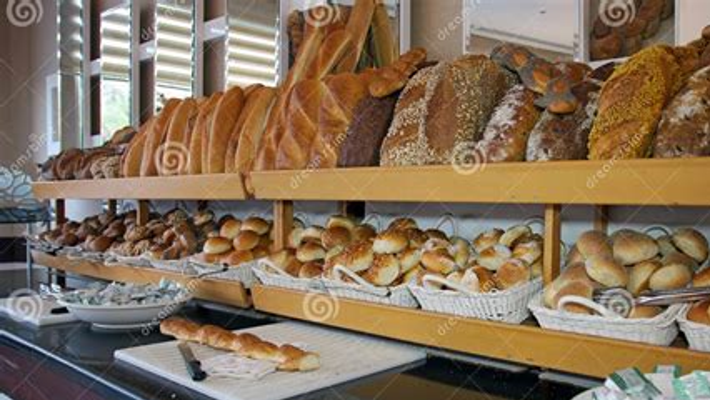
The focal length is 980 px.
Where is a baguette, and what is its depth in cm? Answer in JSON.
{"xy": [242, 345], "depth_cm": 191.1}
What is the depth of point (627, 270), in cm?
178.6
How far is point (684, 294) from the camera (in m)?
1.660
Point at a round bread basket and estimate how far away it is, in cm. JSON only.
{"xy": [607, 322], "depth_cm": 167.8}
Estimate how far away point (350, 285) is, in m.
2.025
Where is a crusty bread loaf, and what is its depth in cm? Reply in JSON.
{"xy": [444, 112], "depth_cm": 197.1}
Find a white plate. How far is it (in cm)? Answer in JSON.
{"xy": [124, 314], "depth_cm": 223.1}
